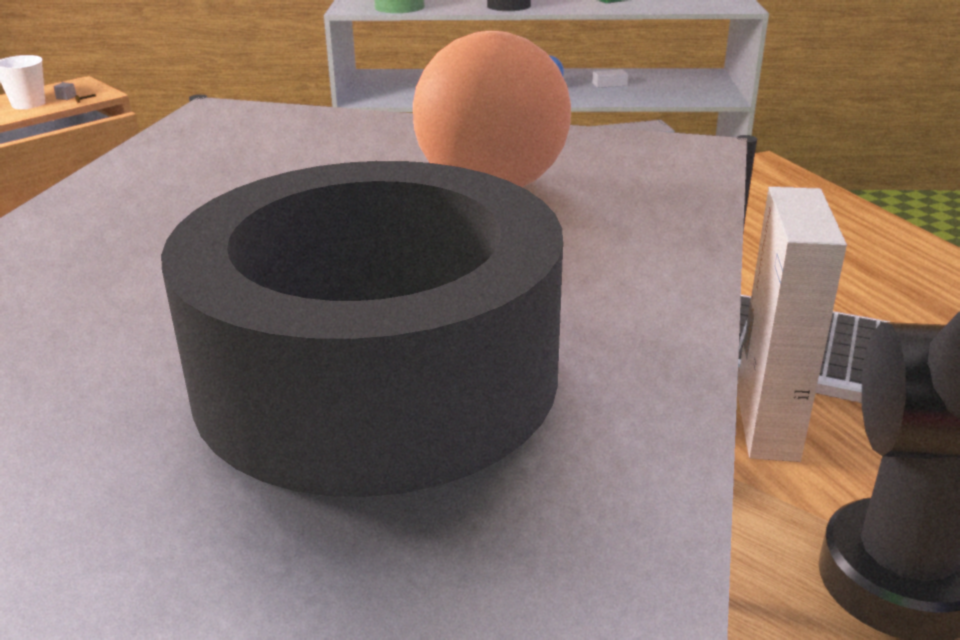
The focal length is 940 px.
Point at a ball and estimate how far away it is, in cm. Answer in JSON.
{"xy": [493, 107], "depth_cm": 36.2}
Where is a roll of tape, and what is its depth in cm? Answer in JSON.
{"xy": [367, 360], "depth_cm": 22.0}
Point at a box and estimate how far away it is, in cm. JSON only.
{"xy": [788, 321], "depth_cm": 67.5}
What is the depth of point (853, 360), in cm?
83.0
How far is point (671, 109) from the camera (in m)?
1.891
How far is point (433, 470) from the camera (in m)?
0.241
